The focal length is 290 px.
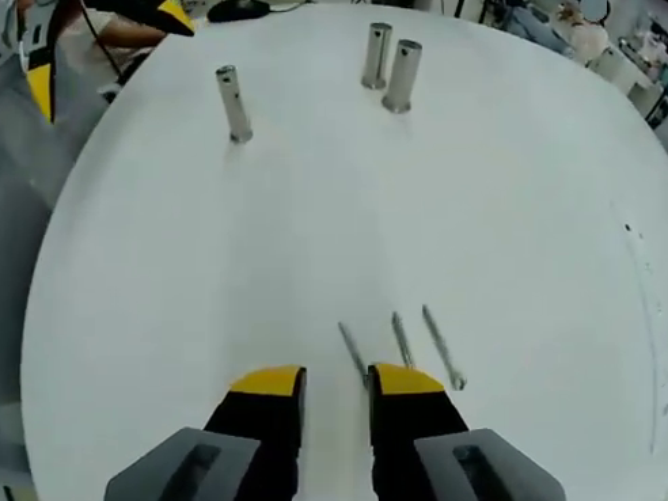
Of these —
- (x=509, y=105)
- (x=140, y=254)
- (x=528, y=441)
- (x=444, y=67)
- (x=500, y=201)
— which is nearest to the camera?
(x=528, y=441)

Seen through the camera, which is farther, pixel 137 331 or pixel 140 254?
pixel 140 254

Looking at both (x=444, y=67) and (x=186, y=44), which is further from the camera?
(x=186, y=44)

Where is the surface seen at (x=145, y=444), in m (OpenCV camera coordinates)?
(-0.106, 0.113, 0.110)

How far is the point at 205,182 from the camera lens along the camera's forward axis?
0.187 metres

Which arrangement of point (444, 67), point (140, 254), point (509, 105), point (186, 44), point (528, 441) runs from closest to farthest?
point (528, 441) → point (140, 254) → point (509, 105) → point (444, 67) → point (186, 44)

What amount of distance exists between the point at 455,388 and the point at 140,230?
223 millimetres

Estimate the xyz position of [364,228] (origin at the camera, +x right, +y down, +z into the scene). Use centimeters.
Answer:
(1.9, -1.3, 17.4)

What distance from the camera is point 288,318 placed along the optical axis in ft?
0.489

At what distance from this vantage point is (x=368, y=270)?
0.163 m

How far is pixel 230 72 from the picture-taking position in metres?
0.150

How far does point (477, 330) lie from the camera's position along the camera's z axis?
148 mm

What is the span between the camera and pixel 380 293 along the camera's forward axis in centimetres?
15.7

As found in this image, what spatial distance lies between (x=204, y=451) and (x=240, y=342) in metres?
0.089

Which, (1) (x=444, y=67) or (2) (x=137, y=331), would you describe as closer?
(2) (x=137, y=331)

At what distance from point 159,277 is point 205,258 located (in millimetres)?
34

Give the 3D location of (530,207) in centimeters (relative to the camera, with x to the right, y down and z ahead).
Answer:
(15.7, -3.3, 18.9)

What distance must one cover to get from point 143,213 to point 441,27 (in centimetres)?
50.2

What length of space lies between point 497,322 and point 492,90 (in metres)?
0.271

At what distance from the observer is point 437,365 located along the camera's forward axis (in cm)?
14.0

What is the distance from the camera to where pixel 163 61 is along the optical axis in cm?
27.9

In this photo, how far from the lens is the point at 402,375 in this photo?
3.95 inches

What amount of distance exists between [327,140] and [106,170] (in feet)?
0.663
